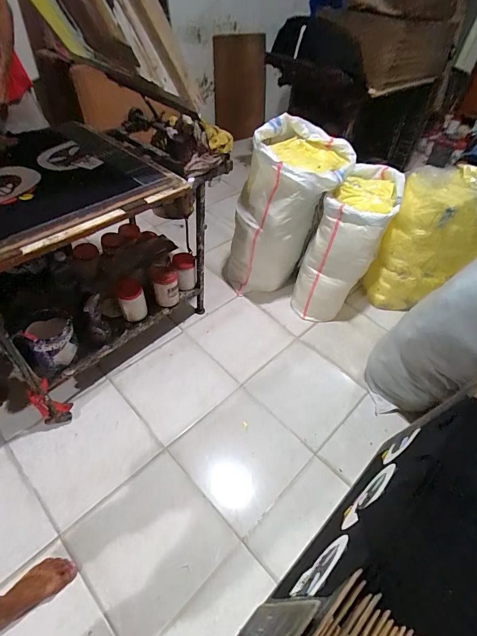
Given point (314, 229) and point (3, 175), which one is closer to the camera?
point (3, 175)

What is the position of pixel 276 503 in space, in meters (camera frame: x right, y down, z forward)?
(0.131, 0.635, 1.164)

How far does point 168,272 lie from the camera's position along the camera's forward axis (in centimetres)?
151.9

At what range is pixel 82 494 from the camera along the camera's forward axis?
45.55 inches

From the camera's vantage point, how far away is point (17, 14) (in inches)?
76.20

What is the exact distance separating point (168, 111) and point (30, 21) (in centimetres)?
136.8

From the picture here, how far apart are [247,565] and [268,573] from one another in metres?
0.066

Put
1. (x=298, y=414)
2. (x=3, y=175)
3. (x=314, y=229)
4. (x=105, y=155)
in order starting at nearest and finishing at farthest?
(x=3, y=175), (x=105, y=155), (x=298, y=414), (x=314, y=229)

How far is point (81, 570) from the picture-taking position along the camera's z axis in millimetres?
1015

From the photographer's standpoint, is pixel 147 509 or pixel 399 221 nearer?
pixel 147 509

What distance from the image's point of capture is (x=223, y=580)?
1.019 meters

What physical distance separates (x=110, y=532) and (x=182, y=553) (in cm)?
24.0

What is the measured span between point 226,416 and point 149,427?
12.00 inches

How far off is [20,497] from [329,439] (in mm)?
1120

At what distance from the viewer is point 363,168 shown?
172.2cm

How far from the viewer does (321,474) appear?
4.101 feet

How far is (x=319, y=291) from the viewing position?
165.8 cm

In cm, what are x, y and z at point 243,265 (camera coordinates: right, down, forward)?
(2.6, -27.8, 180.7)

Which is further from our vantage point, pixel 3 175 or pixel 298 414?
pixel 298 414

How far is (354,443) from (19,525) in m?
1.207

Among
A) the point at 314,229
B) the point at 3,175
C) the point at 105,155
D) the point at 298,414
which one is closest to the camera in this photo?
the point at 3,175

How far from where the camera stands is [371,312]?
1.871 metres

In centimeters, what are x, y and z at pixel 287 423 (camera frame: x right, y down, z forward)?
(20.2, 43.6, 140.5)
